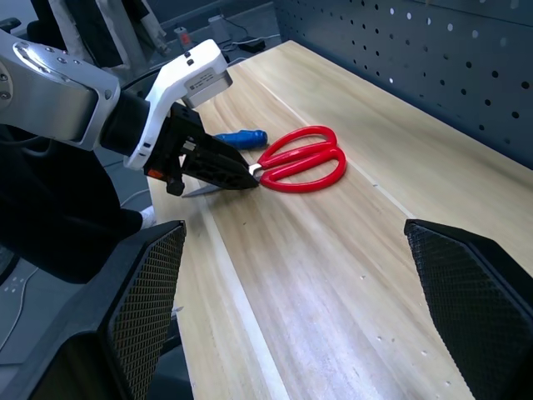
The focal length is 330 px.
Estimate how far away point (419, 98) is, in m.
0.35
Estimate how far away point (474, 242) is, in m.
0.07
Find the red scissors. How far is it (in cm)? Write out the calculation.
Location: (298, 160)
Endpoints: (259, 183), (336, 146)
Size in the image = √((336 - 259)² + (183 - 146)²) = 85 px
Actual size ≈ 8.7 cm
Distance from the camera = focal length · actual size / size in the image = 330 · 8.7 / 85 = 33.8 cm
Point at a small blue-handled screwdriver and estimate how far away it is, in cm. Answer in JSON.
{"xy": [243, 139], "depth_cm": 37.5}
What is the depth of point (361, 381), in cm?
19.6
